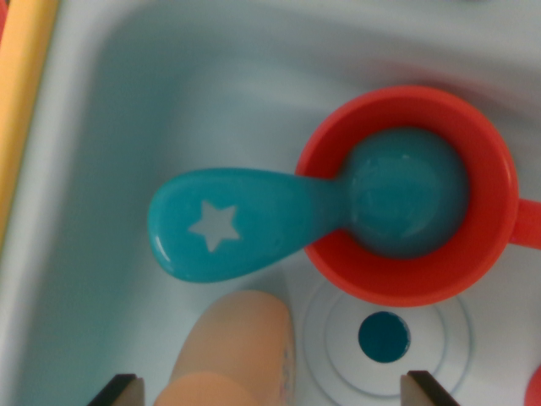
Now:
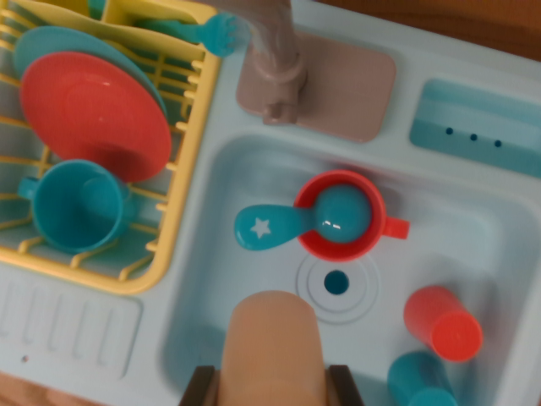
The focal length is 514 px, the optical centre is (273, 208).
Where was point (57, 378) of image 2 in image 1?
out of view
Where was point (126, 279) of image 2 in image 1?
out of view
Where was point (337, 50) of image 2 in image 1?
out of view
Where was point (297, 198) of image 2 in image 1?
[306, 155]
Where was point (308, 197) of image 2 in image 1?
[330, 158]
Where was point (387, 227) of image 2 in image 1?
[518, 222]
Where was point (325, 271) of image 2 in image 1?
[362, 313]
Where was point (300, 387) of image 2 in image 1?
out of view
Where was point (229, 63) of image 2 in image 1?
out of view
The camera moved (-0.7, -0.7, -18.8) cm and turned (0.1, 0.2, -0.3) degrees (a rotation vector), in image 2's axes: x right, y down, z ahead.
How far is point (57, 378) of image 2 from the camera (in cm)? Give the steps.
Match in image 1: out of view, so can't triangulate
Depth ≈ 32.9 cm
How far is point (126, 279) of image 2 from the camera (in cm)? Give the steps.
Match in image 1: out of view, so can't triangulate
Depth ≈ 31.5 cm
